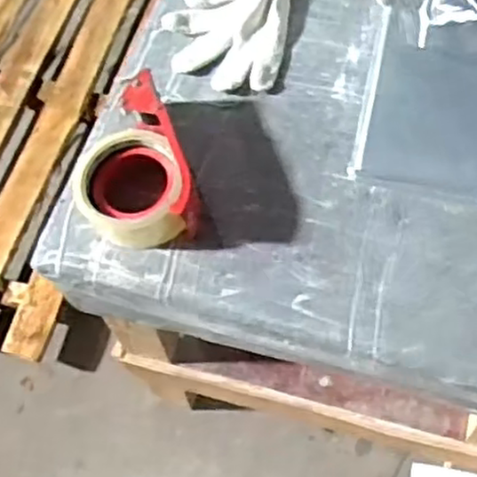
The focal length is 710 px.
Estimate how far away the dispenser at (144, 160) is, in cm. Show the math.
Edge pixels: (145, 68), (144, 249)
Actual size: about 15.8 cm
Size in pixels = sqrt((145 - 144)^2 + (249 - 68)^2) = 181 px
Distance = focal length * actual size / size in pixels = 710 * 15.8 / 181 = 62.0 cm
